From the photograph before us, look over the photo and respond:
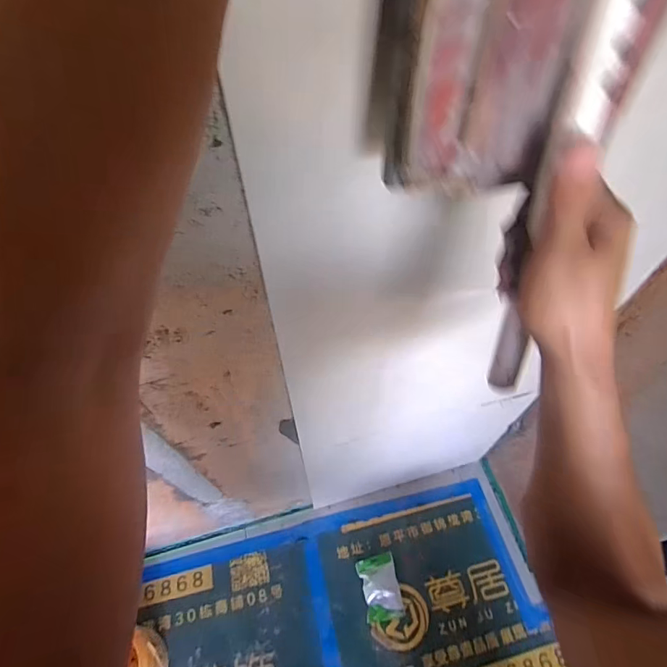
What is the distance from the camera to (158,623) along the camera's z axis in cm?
119.8

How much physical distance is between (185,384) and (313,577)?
971 mm

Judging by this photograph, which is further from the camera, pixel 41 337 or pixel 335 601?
pixel 335 601

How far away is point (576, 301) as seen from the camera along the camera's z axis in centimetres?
25.8

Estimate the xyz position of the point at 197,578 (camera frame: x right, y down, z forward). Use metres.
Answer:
(-0.412, 0.738, 1.280)

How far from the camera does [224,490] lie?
1.024 m

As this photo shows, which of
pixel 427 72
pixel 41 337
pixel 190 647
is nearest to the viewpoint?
pixel 41 337

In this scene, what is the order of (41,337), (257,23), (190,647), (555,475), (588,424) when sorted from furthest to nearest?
(190,647), (555,475), (588,424), (257,23), (41,337)

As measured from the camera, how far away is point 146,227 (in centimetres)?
14.0

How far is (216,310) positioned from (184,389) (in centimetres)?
17.3

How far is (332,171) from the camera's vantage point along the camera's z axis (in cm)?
36.6

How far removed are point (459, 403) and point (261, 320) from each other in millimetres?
1077

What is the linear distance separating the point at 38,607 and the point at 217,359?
0.469 m

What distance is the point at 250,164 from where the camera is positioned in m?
0.330

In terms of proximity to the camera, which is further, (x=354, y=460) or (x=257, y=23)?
(x=354, y=460)

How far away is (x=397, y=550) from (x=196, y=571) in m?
0.622

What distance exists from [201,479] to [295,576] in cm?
55.7

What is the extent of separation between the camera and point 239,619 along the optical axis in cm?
123.5

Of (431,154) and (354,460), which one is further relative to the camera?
(354,460)

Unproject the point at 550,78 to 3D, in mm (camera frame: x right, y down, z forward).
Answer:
(122, -144, 237)

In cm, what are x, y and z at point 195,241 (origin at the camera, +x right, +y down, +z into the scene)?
(-13.3, -8.9, 40.4)

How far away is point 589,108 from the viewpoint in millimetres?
227

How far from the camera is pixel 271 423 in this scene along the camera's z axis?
78.4 centimetres
